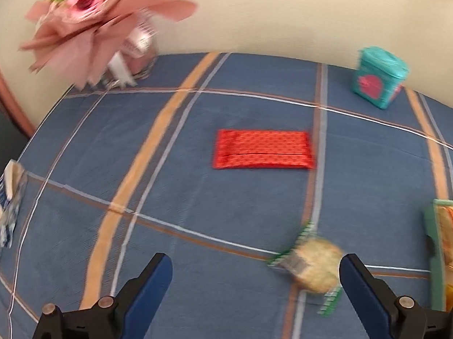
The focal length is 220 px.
At what distance from the camera does the teal box at 379,76 appear? Answer in a sentence.
Answer:
The teal box at 379,76 is at a depth of 0.278 m.
How long is the flat red packet at 263,154 from one end to the other? Answer in a sentence.
Answer:
End to end, the flat red packet at 263,154 spans about 0.124 m.
Tell me the distance from the viewpoint to the flat red packet at 263,154. Answer in a sentence.
Answer:
Along the camera's viewing axis, the flat red packet at 263,154 is 0.264 m out.
